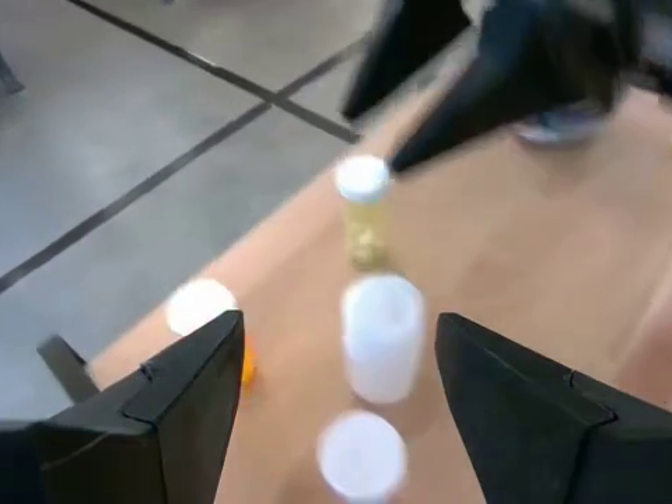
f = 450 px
Which of pixel [346, 476] and pixel [157, 259] is the camera farther from? -> pixel [157, 259]
Need to know if pixel [399, 429] is further from the camera than pixel [647, 83]. Return a boolean. -> True
So how far away from us is pixel [483, 322] in this picture in cm? Digits only. -> 23.3
Say which is nearer to the lens: pixel [326, 252] or pixel [122, 199]. -> pixel [326, 252]
